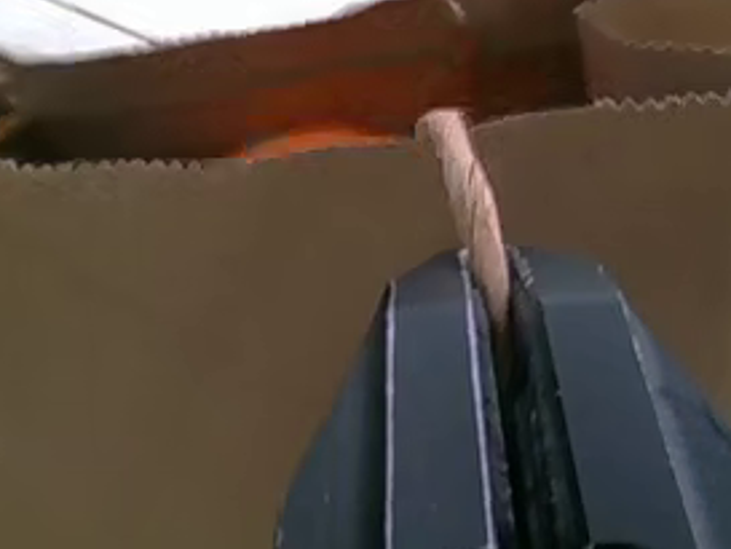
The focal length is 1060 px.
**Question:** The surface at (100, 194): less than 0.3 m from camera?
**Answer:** yes

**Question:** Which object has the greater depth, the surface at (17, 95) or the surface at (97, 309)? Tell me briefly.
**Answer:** The more distant is the surface at (17, 95).

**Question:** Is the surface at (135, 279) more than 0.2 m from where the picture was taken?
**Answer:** no

